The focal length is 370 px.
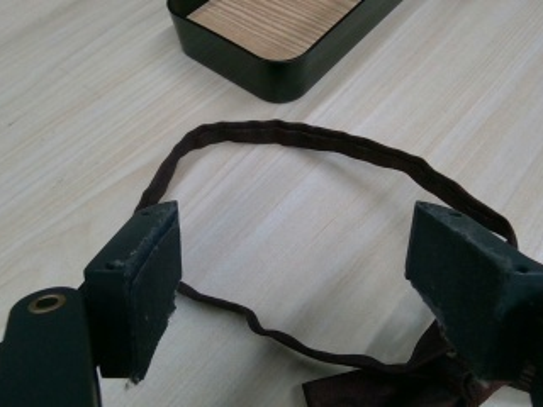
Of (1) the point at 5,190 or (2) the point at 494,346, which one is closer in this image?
(2) the point at 494,346

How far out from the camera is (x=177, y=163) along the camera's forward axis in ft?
0.64

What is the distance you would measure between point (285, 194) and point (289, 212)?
1.0 cm

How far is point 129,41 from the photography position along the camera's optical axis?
0.801 feet

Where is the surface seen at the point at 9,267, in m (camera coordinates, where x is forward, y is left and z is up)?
(0.171, 0.124, -0.030)

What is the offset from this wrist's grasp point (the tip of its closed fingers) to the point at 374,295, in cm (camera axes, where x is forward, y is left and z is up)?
(4.5, -3.7, -3.2)

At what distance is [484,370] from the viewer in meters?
0.07

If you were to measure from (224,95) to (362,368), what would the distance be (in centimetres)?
16.1

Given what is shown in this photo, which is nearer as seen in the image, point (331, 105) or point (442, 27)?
point (331, 105)

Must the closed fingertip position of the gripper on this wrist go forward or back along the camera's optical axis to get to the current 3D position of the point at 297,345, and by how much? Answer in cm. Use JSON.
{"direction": "forward", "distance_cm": 2.9}

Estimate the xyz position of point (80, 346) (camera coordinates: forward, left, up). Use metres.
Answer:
(0.055, 0.029, -0.022)

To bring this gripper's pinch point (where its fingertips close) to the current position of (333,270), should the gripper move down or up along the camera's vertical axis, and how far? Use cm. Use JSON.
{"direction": "down", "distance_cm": 2.2}

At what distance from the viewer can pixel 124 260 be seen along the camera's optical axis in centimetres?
7.0

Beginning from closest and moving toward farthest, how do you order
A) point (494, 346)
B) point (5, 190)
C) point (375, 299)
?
1. point (494, 346)
2. point (375, 299)
3. point (5, 190)

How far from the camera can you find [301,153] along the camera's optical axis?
0.642ft

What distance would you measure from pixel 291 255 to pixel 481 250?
0.331ft

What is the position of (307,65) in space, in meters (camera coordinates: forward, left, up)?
(0.197, -0.019, 0.074)

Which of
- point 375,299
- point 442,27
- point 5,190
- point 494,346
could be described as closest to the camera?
point 494,346

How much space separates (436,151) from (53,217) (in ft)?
0.66

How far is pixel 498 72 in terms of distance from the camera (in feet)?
0.72

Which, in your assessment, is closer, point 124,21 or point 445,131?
point 445,131

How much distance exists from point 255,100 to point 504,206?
0.14 meters

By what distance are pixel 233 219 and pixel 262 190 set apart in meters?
0.02

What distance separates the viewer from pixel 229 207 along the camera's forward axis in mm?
182

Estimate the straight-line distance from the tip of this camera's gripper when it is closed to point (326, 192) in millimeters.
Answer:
74

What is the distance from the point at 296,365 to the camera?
0.482 feet

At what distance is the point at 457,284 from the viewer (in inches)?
3.20
